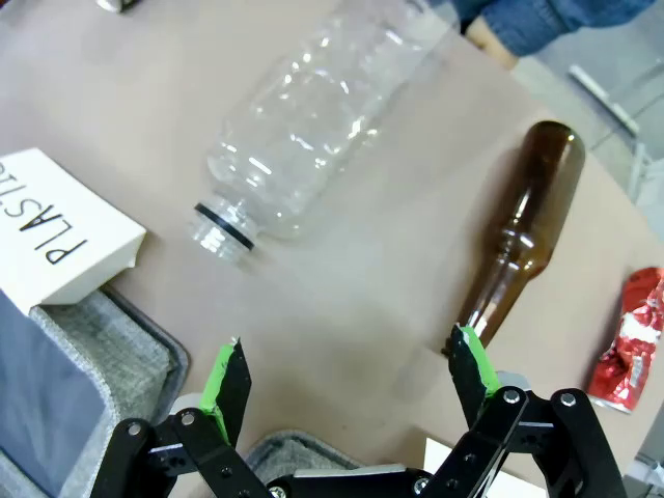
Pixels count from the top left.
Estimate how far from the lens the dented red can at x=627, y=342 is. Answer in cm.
25.5 cm

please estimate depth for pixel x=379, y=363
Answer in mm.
248 mm

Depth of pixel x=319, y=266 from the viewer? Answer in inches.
9.9 in

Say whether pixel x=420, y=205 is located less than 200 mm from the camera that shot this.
no

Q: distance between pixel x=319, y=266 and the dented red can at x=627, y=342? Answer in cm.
27.6 cm

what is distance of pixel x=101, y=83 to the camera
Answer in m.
0.250 m

